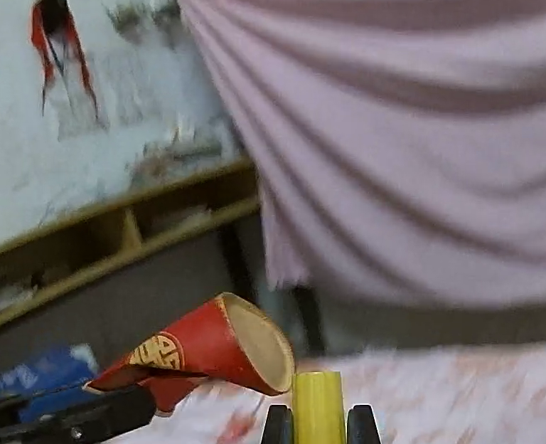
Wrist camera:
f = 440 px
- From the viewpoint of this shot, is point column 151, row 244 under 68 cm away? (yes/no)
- no
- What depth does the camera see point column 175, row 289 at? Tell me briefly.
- Looks like 147 cm.
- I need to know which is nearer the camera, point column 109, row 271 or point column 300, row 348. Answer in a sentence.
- Pretty sure it's point column 109, row 271.
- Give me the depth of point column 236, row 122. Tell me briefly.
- Somewhere near 129 cm.
